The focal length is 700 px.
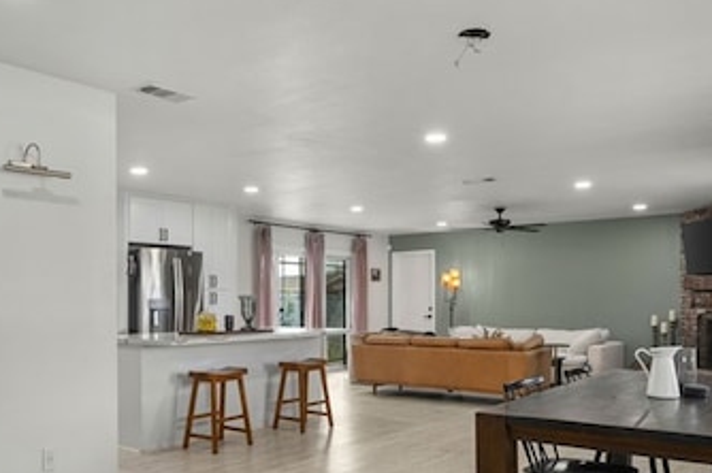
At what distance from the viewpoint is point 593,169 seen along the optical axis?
7.09 meters

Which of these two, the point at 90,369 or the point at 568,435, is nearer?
the point at 568,435

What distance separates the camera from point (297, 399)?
275 inches

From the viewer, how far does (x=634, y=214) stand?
1102 centimetres

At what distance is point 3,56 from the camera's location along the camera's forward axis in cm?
362

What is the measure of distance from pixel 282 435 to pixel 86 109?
355cm

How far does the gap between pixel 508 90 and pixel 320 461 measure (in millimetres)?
3070

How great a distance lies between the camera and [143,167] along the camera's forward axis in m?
6.73

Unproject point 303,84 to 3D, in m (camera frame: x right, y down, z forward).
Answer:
(-0.31, -0.87, 4.17)

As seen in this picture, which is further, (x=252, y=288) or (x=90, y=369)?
(x=252, y=288)

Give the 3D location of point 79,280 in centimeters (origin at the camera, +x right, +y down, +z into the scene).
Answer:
(-161, 26, 398)

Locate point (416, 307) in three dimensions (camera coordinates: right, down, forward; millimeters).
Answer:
(1139, 1403, 13474)

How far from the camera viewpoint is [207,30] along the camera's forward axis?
11.0ft

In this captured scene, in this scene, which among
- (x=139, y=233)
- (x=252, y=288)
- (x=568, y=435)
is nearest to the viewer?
(x=568, y=435)

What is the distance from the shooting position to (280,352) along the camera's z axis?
7143 mm

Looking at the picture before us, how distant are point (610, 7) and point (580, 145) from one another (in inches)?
115

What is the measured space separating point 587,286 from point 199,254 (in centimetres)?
647

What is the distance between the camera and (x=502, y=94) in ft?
14.7

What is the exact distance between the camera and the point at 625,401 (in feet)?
10.7

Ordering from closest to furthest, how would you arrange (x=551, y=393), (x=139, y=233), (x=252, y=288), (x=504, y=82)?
(x=551, y=393) → (x=504, y=82) → (x=139, y=233) → (x=252, y=288)

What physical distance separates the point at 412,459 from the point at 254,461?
1265 mm

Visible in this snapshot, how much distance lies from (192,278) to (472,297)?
5951 millimetres

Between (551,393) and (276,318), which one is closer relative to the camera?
(551,393)
